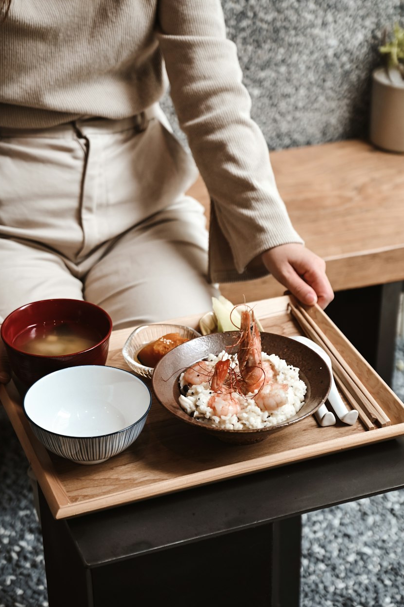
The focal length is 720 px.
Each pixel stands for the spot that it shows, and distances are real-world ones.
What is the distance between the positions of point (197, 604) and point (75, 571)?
0.19m

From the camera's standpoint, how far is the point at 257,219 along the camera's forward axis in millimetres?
1221

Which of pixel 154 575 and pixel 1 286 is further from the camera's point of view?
pixel 1 286

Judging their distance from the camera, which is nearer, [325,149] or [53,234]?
[53,234]

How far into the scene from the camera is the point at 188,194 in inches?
73.1

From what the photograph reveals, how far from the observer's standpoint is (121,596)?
0.97m

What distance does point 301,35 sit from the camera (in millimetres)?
1912

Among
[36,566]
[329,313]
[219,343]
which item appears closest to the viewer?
[219,343]

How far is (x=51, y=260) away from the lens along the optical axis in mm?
1364

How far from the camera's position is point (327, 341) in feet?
3.43

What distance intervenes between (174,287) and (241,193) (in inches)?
8.2

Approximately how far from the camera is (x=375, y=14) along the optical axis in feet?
6.38

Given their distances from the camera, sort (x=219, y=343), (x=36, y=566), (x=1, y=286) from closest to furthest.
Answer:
(x=219, y=343) → (x=1, y=286) → (x=36, y=566)

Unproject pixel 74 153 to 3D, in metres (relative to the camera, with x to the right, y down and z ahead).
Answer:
(-0.24, -0.28, 1.35)

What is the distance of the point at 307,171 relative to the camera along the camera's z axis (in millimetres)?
1942

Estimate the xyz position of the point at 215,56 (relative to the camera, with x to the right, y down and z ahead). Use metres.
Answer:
(0.03, -0.45, 1.32)

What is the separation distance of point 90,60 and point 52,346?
591 millimetres

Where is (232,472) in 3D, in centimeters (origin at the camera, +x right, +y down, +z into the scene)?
(3, 19, 81)

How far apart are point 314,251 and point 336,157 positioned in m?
0.51

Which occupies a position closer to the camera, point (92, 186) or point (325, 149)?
point (92, 186)

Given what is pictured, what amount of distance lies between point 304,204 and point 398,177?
29 cm

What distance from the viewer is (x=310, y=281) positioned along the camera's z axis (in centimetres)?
118

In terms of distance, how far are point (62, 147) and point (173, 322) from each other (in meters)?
0.44
